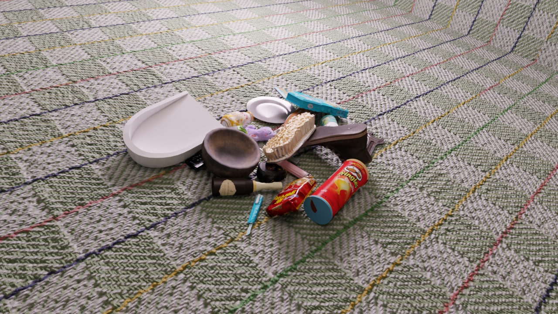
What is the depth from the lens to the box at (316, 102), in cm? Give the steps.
Edges: (275, 89), (348, 112)
Physical span across the line of sight ≈ 27.2 cm
Span in the image = √((348 − 275)² + (112 − 89)²) = 77 px
Focal length ≈ 400 px
Depth = focal length × physical span ÷ span in the image = 400 × 27.2 ÷ 77 = 141.3 cm
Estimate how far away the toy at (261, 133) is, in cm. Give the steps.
Edges: (245, 129), (275, 133)
Physical span across the line of sight ≈ 9.6 cm
Span in the image = √((275 − 245)² + (133 − 129)²) = 30 px
Depth = focal length × physical span ÷ span in the image = 400 × 9.6 ÷ 30 = 128.0 cm
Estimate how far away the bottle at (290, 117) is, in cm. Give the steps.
Edges: (274, 130), (305, 109)
Physical span across the line of sight ≈ 12.4 cm
Span in the image = √((305 − 274)² + (130 − 109)²) = 37 px
Depth = focal length × physical span ÷ span in the image = 400 × 12.4 ÷ 37 = 134.1 cm
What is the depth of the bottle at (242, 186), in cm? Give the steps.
Edges: (211, 186), (282, 186)
Physical span across the line of sight ≈ 18.6 cm
Span in the image = 282 − 211 = 71 px
Depth = focal length × physical span ÷ span in the image = 400 × 18.6 ÷ 71 = 104.8 cm
